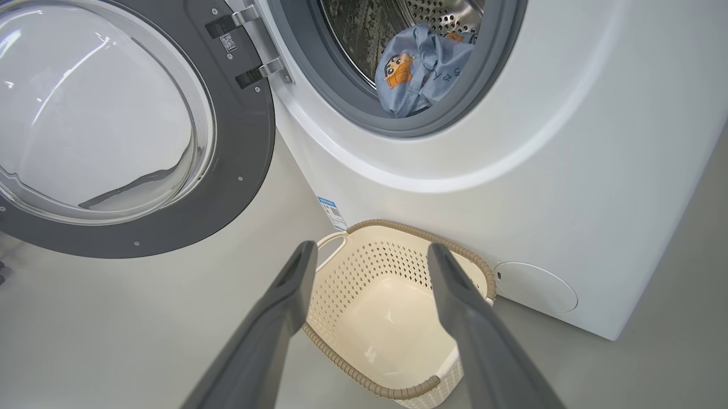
**Question:** So how far is the spot at pixel (607, 67) from the round filter cover at (534, 286)? Use centimeters. Roughly is fine. Reply in plain English.
**Answer:** About 26cm, straight-line.

**Question:** So how far is the spot at pixel (484, 212) from the spot at pixel (301, 26)? Use centimeters. Roughly is fine. Reply in plain English.
**Answer:** About 34cm, straight-line.

**Question:** So how far is the spot at pixel (323, 293) from the spot at pixel (336, 88)? Use centimeters. Roughly is fine. Reply in plain English.
**Answer:** About 32cm, straight-line.

**Question:** So how far is the spot at pixel (413, 300) from the spot at pixel (428, 158)? Use centimeters. Roughly is fine. Reply in plain English.
**Answer:** About 27cm, straight-line.

**Question:** The spot at pixel (413, 300) is how far from the camera? Use centimeters. Roughly is fine. Reply in plain English.
**Answer:** It's roughly 49cm from the lens.

**Question:** Depth to the round filter cover at (534, 286), please. Use centimeters. Roughly is fine. Reply in plain English.
**Answer:** The depth is 34cm.

